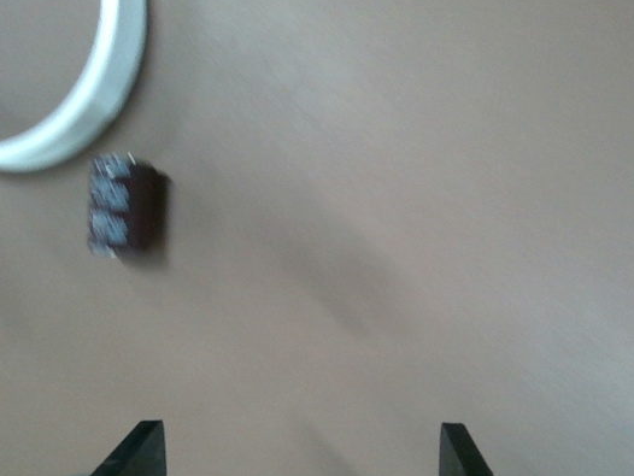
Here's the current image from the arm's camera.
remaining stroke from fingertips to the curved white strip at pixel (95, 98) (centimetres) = 7.7
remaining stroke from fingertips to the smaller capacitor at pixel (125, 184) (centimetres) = 6.2
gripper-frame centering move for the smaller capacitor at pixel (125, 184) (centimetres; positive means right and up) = [-8.6, 9.8]
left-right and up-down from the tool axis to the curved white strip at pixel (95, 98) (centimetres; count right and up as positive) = [-10.6, 14.1]
